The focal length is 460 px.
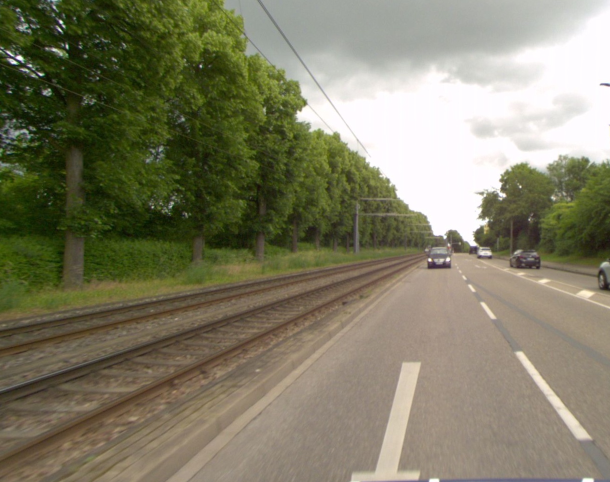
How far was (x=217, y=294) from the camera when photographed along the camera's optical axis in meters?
18.3

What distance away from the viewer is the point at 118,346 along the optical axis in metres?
9.50

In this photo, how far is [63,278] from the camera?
17949 millimetres

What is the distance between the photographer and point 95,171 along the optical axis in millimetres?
18233

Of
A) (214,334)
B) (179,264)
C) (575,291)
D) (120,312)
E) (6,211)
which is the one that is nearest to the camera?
(214,334)

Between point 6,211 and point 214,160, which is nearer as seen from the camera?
point 6,211

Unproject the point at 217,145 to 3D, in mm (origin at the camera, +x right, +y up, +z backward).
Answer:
(-3751, 4539, -24029)

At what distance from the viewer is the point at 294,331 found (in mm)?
10268

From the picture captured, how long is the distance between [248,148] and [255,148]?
0.48 m

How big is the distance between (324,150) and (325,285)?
22.2m

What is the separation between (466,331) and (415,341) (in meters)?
1.45

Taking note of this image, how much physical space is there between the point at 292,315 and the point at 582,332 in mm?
7710

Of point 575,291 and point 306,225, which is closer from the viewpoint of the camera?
point 575,291

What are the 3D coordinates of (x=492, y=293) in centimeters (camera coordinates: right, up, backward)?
(662, -184, -1495)

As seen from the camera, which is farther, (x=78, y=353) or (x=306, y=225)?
(x=306, y=225)

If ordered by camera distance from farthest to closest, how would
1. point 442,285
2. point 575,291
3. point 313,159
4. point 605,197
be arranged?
1. point 313,159
2. point 605,197
3. point 442,285
4. point 575,291

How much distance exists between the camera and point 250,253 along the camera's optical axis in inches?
1339

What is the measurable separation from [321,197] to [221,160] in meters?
17.4

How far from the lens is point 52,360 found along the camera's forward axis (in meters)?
8.79

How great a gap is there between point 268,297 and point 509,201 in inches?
2050

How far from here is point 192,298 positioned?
55.2 ft

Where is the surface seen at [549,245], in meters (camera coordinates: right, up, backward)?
(28.15, -0.46, -47.37)

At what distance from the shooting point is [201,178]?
2586cm
